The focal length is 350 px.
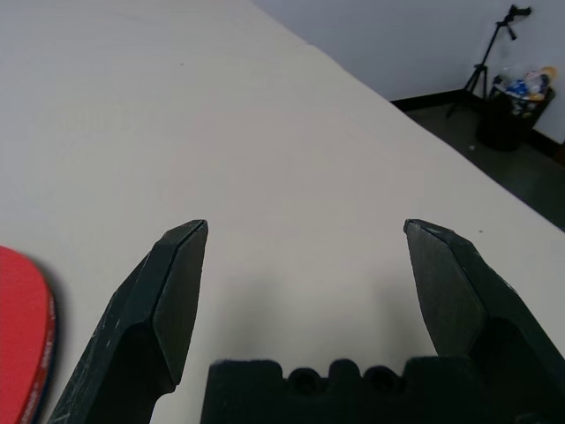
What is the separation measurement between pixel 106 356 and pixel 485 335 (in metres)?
0.082

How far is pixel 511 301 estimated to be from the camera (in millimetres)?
80

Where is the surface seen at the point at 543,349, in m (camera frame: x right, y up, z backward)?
(0.054, -0.028, -0.070)

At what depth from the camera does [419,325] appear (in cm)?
14.9

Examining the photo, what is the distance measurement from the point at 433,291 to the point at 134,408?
85 millimetres

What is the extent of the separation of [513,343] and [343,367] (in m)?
0.041

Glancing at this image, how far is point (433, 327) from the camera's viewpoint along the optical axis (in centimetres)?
10.2

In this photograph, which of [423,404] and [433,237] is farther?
[433,237]

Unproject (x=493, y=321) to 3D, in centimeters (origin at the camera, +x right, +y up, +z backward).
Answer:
(4.8, -2.5, -7.7)

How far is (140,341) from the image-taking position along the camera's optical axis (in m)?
0.077

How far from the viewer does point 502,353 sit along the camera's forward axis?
7.8 cm

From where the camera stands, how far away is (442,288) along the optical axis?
0.097 meters

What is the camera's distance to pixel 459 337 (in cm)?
8.8

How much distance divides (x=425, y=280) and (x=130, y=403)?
0.287 feet

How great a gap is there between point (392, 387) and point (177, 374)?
0.180 feet

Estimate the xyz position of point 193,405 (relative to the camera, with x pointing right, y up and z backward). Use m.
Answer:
(-0.031, -0.073, -0.129)

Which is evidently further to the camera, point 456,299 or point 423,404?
point 456,299

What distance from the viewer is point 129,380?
73 millimetres

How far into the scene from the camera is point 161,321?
8.0 cm

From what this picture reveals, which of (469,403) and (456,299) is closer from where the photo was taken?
(469,403)

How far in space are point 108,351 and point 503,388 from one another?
86 mm
